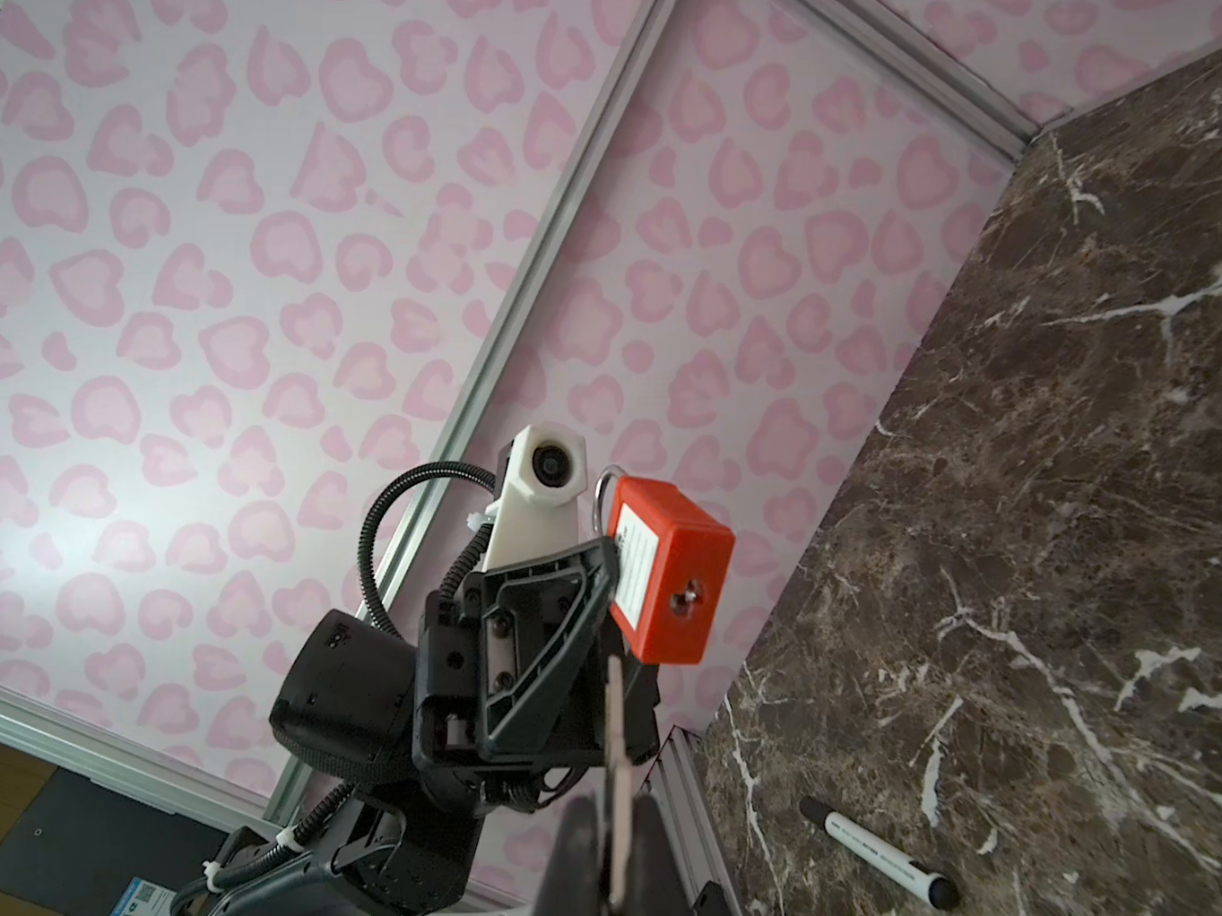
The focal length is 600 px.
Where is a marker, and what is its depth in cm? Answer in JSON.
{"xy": [881, 855], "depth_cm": 37.6}
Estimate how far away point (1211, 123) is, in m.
0.41
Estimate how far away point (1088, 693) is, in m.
0.32
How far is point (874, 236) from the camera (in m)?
0.67
